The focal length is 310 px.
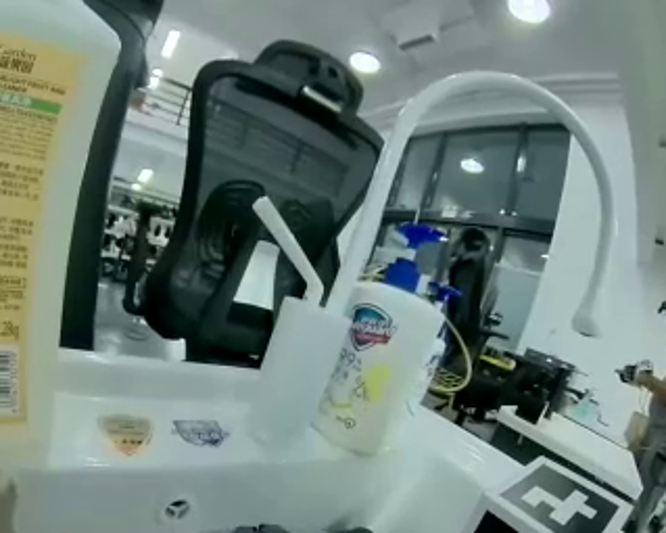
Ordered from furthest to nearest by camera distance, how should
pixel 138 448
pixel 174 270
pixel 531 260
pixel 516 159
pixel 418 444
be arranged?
1. pixel 516 159
2. pixel 531 260
3. pixel 174 270
4. pixel 418 444
5. pixel 138 448

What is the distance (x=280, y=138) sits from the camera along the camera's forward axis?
30.09 inches

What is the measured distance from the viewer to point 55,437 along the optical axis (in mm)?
118

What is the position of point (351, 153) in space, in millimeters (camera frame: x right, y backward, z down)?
(53, -861, -293)

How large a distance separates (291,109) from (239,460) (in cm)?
76.2

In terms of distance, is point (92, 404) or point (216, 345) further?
point (216, 345)

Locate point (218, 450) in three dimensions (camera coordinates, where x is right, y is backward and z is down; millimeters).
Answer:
(-76, -179, 123)

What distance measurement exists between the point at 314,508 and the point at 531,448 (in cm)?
73.6

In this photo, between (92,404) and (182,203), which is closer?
(92,404)

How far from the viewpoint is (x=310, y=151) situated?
806mm

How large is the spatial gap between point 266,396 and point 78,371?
0.489 feet

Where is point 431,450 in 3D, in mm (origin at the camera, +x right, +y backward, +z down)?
(119, -313, 194)

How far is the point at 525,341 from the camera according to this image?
383.6 centimetres

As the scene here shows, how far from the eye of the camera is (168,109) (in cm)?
490.1

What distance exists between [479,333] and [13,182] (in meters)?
1.618

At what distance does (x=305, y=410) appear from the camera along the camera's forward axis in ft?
0.725

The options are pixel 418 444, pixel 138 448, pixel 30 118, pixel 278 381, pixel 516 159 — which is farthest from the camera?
pixel 516 159

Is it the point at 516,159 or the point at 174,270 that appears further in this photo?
the point at 516,159

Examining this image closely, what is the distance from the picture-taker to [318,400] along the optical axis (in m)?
0.227

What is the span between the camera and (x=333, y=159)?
2.761 ft

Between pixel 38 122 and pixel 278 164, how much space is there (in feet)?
2.335

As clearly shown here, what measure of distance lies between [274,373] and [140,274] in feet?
2.500

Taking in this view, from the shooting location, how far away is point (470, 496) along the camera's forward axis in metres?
0.264
